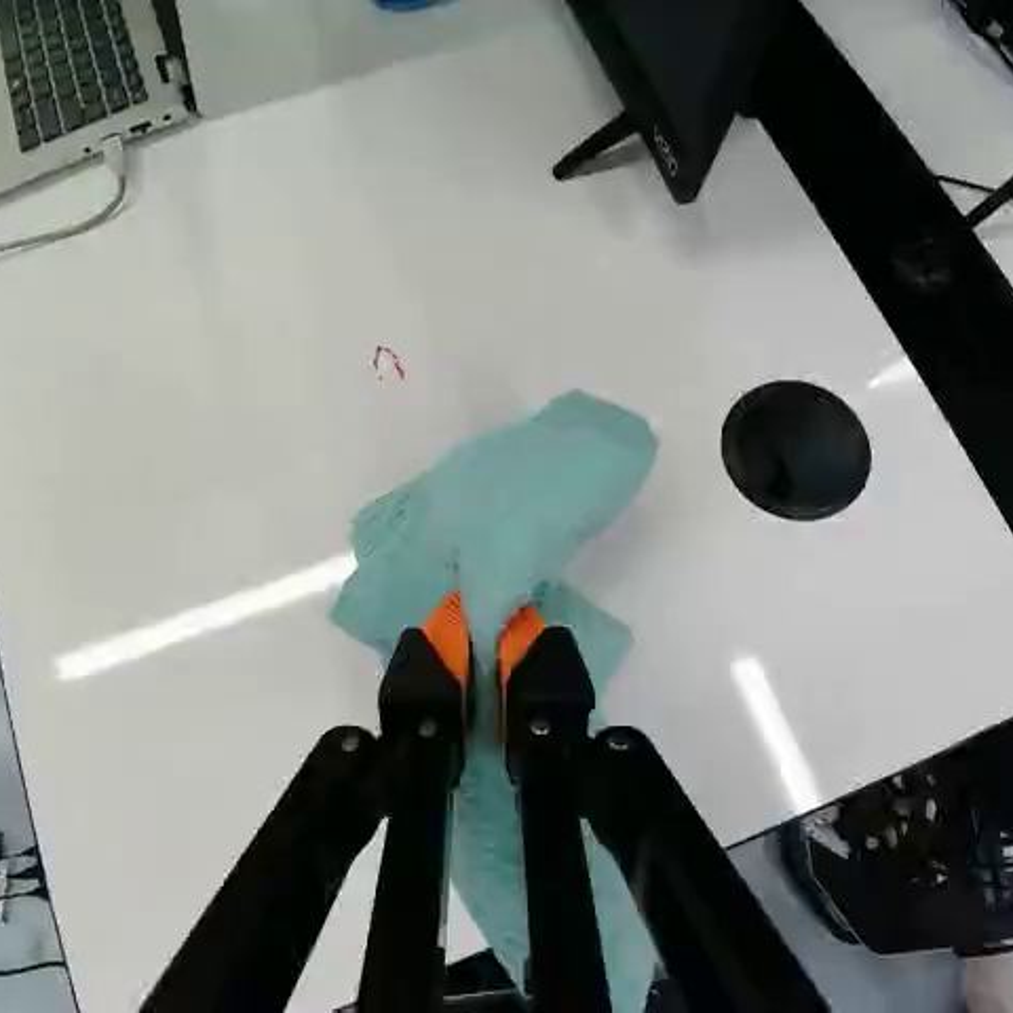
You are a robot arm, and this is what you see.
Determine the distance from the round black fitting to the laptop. 595 millimetres
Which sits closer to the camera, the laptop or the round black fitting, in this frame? the round black fitting
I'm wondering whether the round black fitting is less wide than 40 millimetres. nope
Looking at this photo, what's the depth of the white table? 317 millimetres
